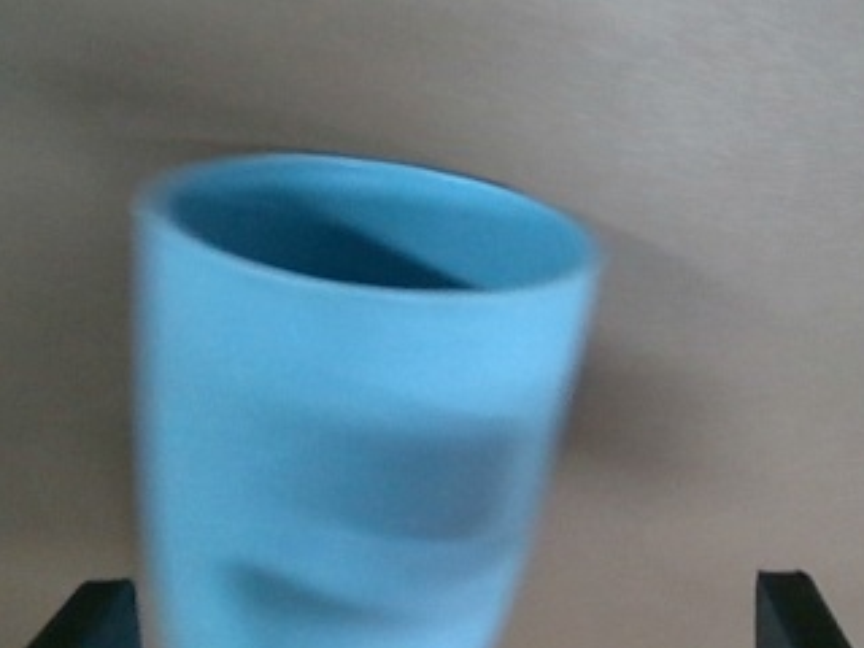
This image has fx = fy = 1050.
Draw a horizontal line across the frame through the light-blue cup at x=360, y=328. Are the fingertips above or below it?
Below

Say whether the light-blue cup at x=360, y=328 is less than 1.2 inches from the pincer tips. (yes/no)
No

